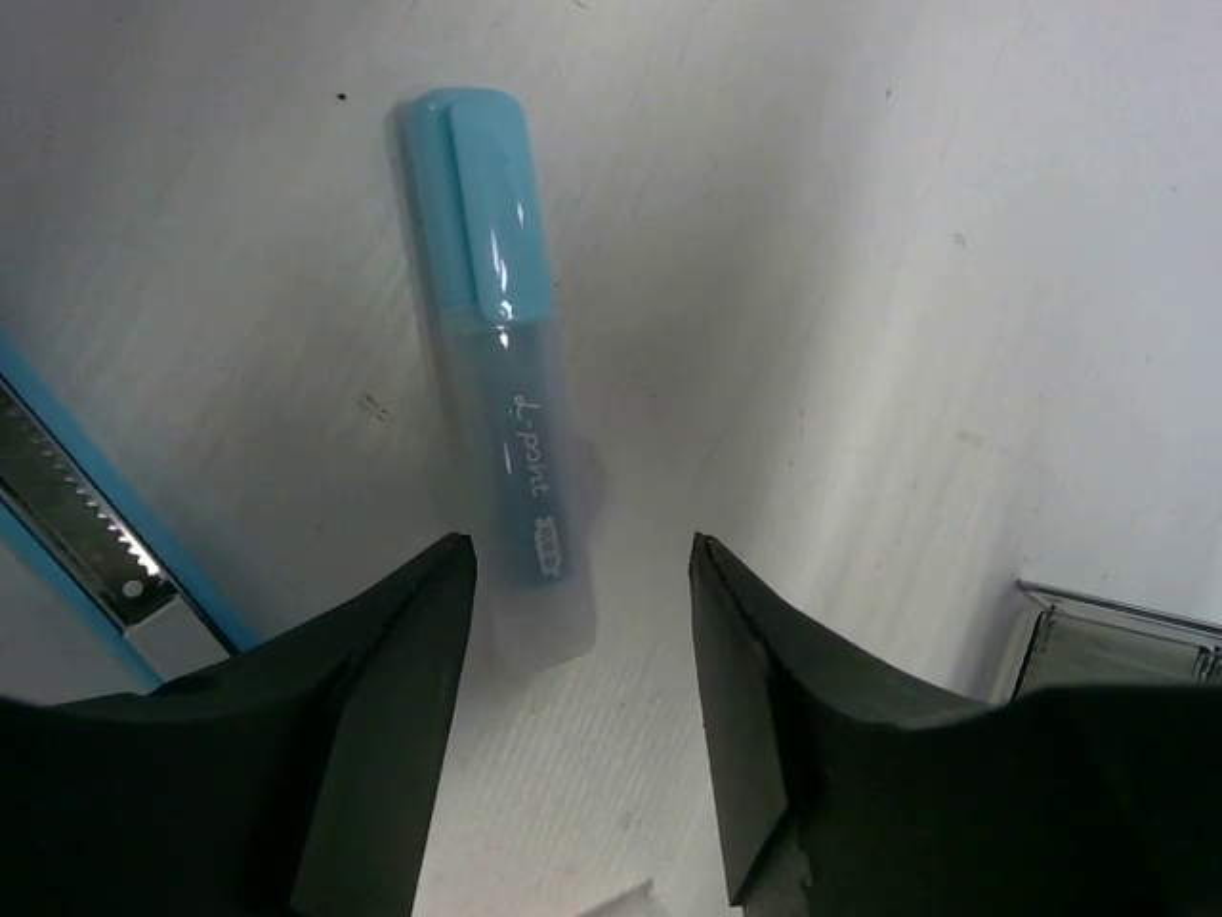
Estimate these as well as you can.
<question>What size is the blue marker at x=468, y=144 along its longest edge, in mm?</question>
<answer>Looks like 121 mm.</answer>
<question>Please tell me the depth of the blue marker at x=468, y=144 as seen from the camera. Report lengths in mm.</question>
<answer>137 mm from the camera.</answer>
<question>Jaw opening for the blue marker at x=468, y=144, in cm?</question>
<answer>roughly 2.3 cm</answer>
